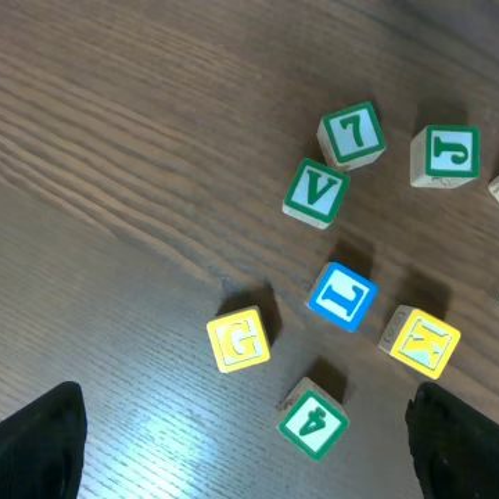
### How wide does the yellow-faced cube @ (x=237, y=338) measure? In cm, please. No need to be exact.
3cm

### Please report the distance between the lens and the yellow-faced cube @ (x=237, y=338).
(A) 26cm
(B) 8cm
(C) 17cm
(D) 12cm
A

